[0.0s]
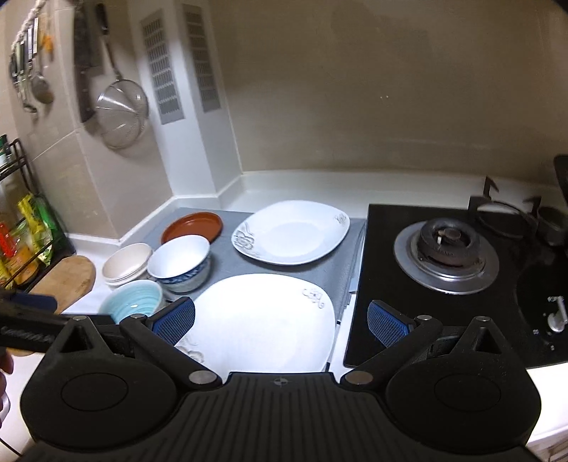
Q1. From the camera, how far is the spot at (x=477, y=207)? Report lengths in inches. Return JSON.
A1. {"value_in": 17.8}

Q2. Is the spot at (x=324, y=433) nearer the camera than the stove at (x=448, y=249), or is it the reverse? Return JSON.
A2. {"value": "spot at (x=324, y=433)"}

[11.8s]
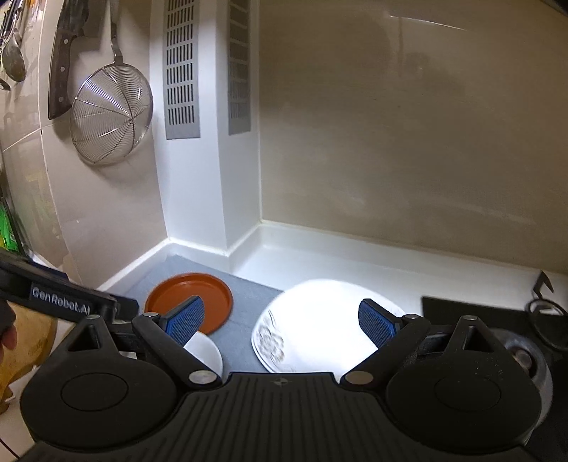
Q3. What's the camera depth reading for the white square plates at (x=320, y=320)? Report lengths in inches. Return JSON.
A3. {"value_in": 15.2}

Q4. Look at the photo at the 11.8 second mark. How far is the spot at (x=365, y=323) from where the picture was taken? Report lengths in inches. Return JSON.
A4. {"value_in": 4.7}

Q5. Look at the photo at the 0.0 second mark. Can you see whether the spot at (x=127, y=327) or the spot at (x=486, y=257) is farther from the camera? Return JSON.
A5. {"value": "spot at (x=486, y=257)"}

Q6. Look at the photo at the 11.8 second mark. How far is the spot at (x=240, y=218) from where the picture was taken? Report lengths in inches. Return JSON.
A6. {"value_in": 20.1}

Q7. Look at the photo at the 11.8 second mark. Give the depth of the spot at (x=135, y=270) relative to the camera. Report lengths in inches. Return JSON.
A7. {"value_in": 17.0}

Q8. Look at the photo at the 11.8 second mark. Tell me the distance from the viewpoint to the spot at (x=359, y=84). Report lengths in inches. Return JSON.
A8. {"value_in": 15.7}

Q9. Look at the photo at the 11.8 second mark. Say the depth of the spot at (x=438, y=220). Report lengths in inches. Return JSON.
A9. {"value_in": 17.8}

